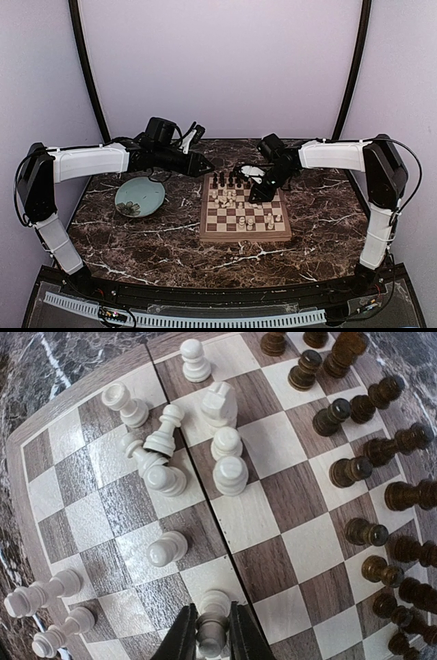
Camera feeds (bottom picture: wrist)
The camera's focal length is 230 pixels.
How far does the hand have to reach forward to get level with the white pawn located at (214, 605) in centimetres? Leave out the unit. 1.1
